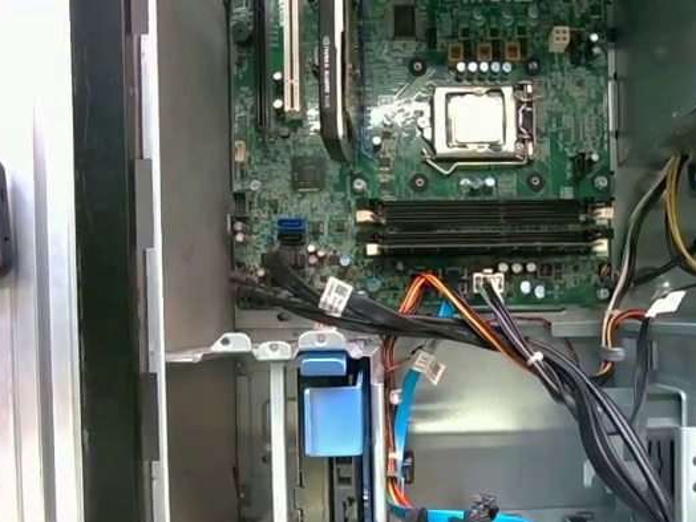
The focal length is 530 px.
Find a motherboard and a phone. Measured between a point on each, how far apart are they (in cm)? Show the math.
Motherboard: pixel (417, 136), depth ≈ 34.0 cm
Phone: pixel (0, 222), depth ≈ 33.9 cm
Offset in the image plane ≈ 27.8 cm
Depth offset = 34.0 - 33.9 = 0.1 cm
Distance = √(offset in the image plane² + depth offset²) = √(27.8² + 0.1²) = 27.8 cm
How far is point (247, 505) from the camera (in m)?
0.349
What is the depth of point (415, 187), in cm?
33.9
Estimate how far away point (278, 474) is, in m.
0.203
